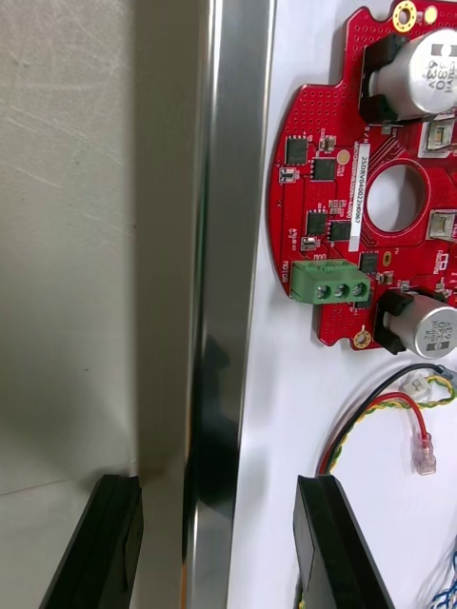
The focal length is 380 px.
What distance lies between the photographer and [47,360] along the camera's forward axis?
0.290 feet

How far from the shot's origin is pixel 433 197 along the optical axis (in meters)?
0.118

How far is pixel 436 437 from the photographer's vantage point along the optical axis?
17.0 centimetres

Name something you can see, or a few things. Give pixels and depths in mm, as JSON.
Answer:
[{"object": "round red circuit board", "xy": [333, 190], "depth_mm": 108}]

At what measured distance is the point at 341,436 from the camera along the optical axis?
142 mm

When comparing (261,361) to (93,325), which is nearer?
(93,325)

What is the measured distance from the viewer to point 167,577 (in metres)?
0.125

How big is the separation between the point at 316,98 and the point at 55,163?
0.068m

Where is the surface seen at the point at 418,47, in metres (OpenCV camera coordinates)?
(0.048, -0.062, 0.089)

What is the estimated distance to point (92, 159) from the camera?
7.9 centimetres

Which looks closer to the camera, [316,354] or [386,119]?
[386,119]

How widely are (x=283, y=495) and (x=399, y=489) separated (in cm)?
6.8

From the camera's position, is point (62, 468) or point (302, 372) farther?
point (302, 372)

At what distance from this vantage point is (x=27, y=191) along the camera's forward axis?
76 millimetres

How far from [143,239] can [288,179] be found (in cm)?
4.4

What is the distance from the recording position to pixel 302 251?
11.1cm

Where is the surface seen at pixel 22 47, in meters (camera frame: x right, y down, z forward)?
(-0.037, -0.048, 0.069)

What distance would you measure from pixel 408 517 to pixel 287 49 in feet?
0.672
